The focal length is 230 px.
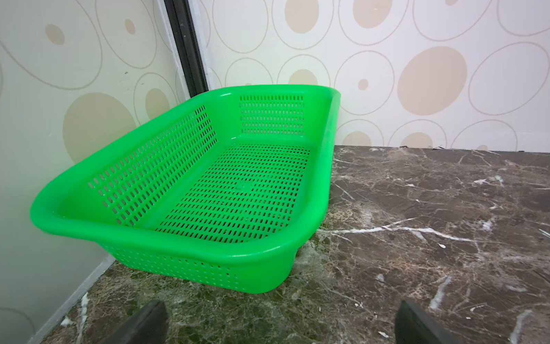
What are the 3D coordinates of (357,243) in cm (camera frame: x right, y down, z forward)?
(9.3, 7.5, 25.5)

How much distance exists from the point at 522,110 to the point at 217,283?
1.769 ft

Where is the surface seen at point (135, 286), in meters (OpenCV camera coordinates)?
(-0.144, 0.111, 0.238)

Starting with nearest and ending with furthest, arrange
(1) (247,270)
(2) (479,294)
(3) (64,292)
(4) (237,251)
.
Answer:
(4) (237,251) < (1) (247,270) < (2) (479,294) < (3) (64,292)

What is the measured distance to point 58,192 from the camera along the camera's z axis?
22.1cm

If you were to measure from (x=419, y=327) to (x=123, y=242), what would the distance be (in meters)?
0.174

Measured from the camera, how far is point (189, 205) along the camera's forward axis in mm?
332

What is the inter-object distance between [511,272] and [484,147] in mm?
300

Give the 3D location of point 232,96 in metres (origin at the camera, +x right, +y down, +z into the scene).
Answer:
(-0.084, -0.140, 0.473)

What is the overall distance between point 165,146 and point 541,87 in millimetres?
599

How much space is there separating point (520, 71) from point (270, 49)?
1.341ft

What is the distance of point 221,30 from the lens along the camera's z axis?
445 mm

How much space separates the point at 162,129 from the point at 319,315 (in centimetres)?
30.8

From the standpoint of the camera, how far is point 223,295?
0.221 meters

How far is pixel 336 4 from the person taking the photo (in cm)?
38.3

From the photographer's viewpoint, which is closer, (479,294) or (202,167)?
(479,294)

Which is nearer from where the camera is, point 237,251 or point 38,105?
point 237,251

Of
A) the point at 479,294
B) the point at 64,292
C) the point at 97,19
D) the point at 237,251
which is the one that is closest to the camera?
the point at 237,251

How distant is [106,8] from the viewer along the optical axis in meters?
0.323

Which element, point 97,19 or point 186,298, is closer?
point 186,298

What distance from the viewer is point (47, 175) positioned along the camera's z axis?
0.855ft

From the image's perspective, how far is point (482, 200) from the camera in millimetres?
291

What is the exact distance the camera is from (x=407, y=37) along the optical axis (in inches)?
14.97
